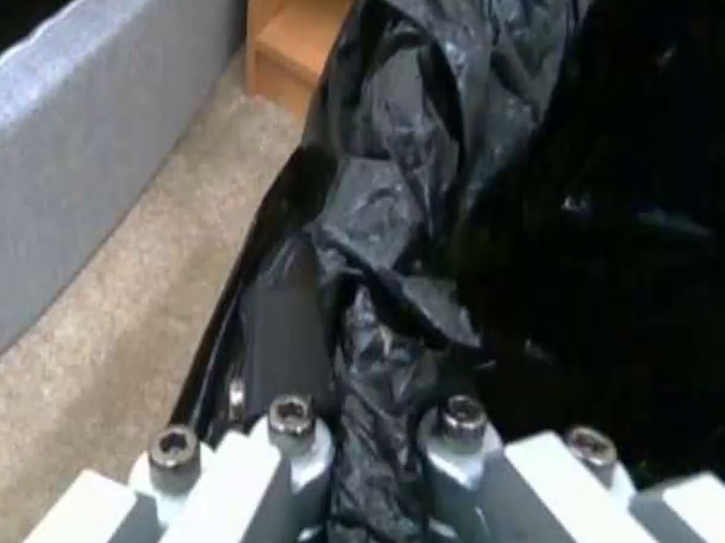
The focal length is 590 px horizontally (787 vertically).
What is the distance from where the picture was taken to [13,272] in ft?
1.552

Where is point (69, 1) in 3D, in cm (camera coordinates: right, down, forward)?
(-25.2, -17.5, 47.3)

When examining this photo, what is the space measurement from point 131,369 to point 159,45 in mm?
245

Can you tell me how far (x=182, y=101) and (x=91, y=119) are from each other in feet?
0.543

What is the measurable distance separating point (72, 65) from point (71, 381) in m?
0.213

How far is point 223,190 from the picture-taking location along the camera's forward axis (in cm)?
66.6

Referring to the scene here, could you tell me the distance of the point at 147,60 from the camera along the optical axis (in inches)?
21.83

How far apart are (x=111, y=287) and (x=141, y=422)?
124 mm

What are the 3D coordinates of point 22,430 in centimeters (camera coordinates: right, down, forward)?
(-29.8, 10.5, 47.4)

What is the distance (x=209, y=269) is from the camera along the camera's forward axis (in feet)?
1.992

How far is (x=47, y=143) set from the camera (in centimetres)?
45.4

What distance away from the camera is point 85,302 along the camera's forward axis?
1.811 feet

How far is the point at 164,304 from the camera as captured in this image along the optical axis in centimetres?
57.2

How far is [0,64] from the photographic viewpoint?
1.379 ft

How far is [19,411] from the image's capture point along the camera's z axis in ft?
1.580

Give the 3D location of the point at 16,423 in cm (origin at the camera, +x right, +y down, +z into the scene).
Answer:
(-30.5, 10.1, 47.6)
